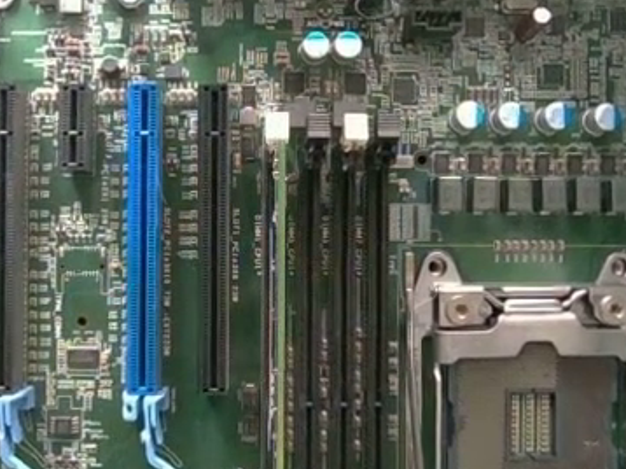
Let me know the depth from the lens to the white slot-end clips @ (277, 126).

0.19 m

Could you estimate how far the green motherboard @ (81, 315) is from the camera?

0.20 m

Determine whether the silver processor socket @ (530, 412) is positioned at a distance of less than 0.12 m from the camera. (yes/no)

no

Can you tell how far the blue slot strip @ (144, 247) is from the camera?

0.20 m

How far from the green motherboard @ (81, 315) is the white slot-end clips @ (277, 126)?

0.08 m

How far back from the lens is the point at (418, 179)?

0.22 m

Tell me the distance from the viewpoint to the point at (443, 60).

0.22 m

